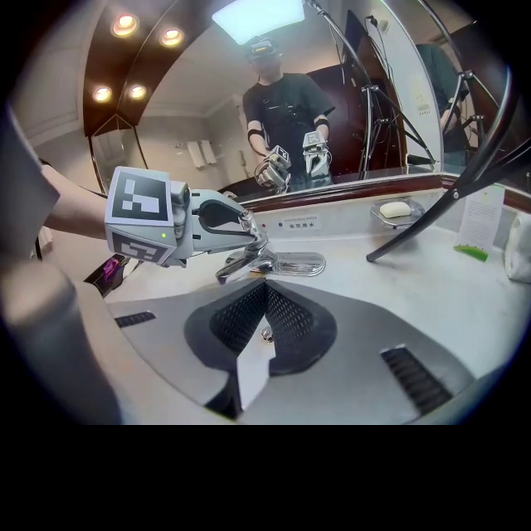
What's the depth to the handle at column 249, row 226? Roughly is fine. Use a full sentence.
The camera is separated from the handle at column 249, row 226 by 21 cm.
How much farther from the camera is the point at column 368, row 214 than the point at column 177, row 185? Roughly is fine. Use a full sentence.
How much farther the point at column 368, row 214 is than the point at column 177, row 185 from the camera: 10 cm.
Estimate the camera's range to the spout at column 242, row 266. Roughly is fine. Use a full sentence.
Relative to the camera, the spout at column 242, row 266 sits at a depth of 19 cm.
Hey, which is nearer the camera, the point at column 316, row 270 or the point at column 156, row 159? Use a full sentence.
Of the point at column 316, row 270 and the point at column 156, row 159, the shallower in depth is the point at column 316, row 270.
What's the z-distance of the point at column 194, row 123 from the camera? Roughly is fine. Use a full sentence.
The camera is separated from the point at column 194, row 123 by 148 cm.
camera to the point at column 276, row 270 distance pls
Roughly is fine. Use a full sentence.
The distance from the camera to the point at column 276, row 270 comes out to 26 cm.
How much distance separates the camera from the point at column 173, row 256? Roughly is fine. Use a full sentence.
In camera coordinates, the point at column 173, row 256 has a depth of 12 cm.
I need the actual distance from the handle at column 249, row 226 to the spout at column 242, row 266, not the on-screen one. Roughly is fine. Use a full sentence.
The vector from the handle at column 249, row 226 to the spout at column 242, row 266 has a length of 7 cm.
